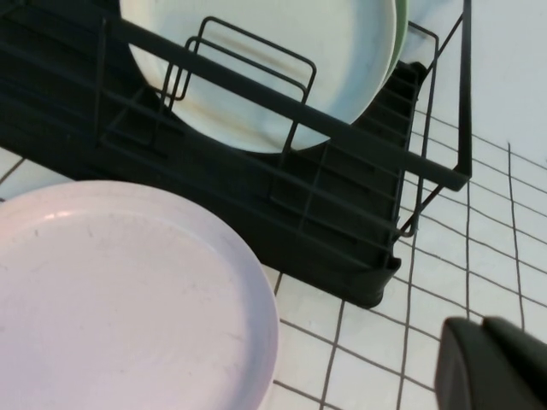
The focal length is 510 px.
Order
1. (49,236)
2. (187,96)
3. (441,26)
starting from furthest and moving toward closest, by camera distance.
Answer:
(441,26)
(187,96)
(49,236)

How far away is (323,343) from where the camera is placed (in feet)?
1.132

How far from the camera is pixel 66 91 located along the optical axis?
0.390 m

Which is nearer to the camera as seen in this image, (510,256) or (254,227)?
(254,227)

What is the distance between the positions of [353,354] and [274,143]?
0.165 meters

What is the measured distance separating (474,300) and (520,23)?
27.5 cm

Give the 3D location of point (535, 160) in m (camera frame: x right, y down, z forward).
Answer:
(0.302, -0.058, 0.586)

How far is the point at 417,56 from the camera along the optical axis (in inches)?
21.81

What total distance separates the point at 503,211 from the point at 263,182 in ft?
0.859

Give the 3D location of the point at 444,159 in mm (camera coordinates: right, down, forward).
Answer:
(181, -53, 531)

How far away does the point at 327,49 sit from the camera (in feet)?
1.180

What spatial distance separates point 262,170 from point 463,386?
0.310m

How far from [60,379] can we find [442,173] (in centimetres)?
23.4

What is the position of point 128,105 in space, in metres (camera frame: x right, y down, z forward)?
(-0.093, -0.071, 0.348)

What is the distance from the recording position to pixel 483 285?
432 millimetres

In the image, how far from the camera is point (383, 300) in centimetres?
38.6

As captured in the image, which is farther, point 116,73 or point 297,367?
point 116,73

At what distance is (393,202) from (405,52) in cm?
21.1

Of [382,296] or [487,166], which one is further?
[487,166]

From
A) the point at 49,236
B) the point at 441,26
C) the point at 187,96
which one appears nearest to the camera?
the point at 49,236

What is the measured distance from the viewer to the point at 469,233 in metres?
0.469

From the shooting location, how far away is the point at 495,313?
416mm

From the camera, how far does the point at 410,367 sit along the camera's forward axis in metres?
0.356
